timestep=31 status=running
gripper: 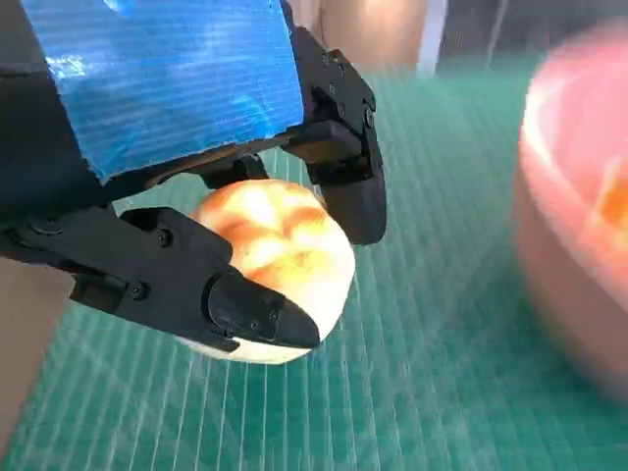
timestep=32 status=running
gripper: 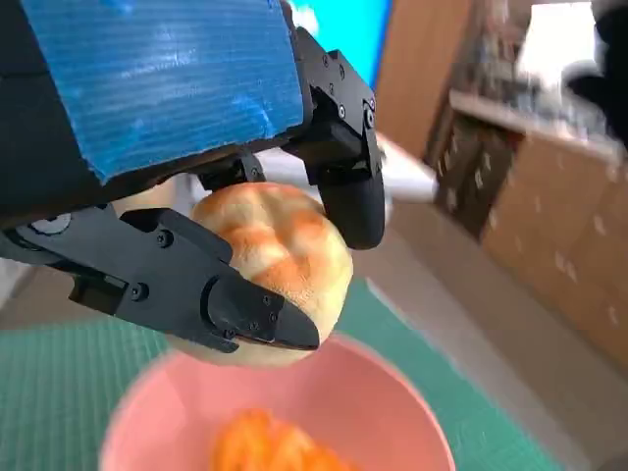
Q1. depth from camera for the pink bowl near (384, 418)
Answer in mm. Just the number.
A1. 285

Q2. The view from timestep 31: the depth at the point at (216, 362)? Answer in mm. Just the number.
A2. 192

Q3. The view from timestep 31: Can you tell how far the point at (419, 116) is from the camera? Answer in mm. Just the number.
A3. 316

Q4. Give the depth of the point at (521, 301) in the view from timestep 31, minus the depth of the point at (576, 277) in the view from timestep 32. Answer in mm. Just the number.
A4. -1851

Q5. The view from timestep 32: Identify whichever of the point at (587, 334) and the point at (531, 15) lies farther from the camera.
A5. point at (531, 15)

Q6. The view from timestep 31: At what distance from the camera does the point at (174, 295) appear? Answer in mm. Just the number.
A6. 86

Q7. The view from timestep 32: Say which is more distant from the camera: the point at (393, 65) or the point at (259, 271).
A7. point at (393, 65)

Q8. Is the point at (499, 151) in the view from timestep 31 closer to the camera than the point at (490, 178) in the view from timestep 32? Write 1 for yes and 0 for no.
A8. 1

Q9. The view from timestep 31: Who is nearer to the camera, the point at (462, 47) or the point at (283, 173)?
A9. point at (283, 173)

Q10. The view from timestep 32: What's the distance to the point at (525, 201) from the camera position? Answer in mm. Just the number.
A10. 2392

